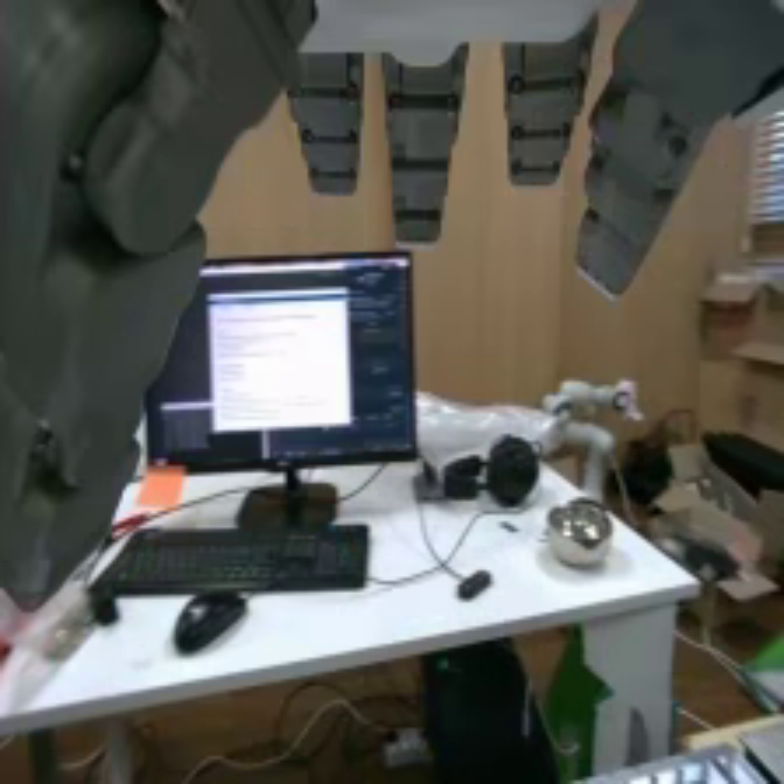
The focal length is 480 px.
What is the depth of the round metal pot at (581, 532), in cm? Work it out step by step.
Actual span ≈ 10.5 cm
Opposite edges: (547, 532), (610, 532)
Span in the image = 610 − 547 = 63 px
Depth = focal length × actual span / span in the image = 480 × 10.5 / 63 = 80.0 cm
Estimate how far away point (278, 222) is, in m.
2.52
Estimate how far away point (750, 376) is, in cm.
277.4
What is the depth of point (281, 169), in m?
2.49
